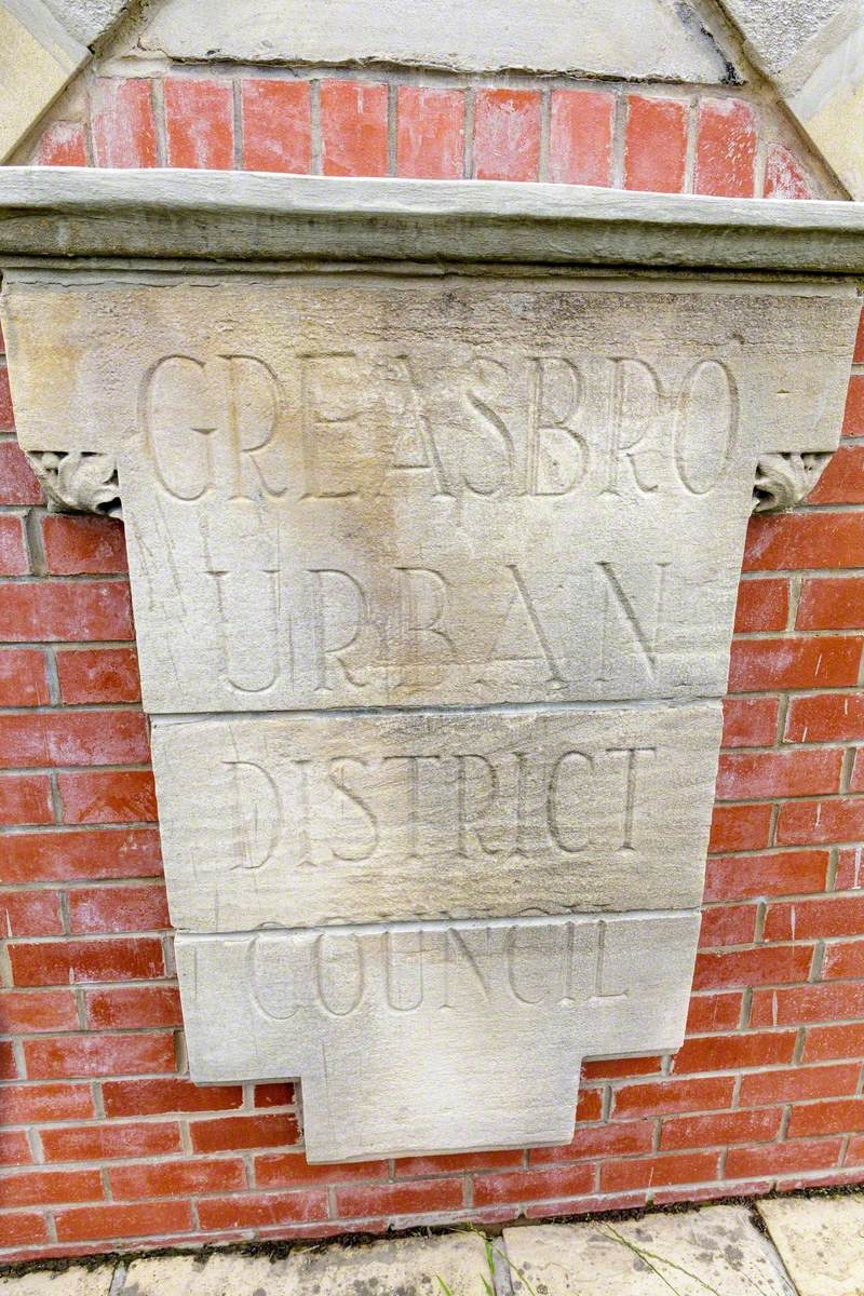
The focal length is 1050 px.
Q1. Longest visible extent of the scroll carving at (78,482)?
A1. 0.12 meters

Q2. How long is the stone block at (433,815), as best you can tell?
A2. 0.72 meters

Q3. Next: overall length of the red brick at (85,960).
A3. 0.21 meters

Q4. Who is nearer to the camera, the red brick at (85,960) or the scroll carving at (78,482)?
A4. The scroll carving

Q5. Need depth of the stone block at (433,815) from the camera.
A5. 1.37 meters

